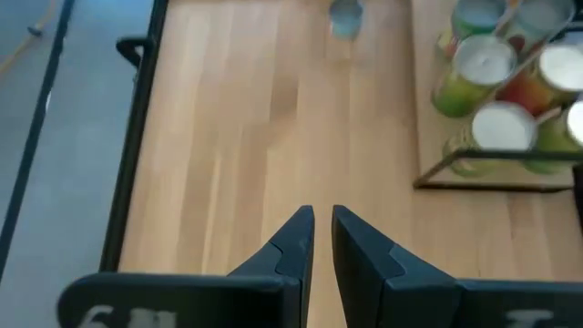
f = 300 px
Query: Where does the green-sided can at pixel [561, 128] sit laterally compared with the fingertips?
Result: right: 0.29 m
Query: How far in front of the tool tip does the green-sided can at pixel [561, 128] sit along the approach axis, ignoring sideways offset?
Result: around 0.23 m
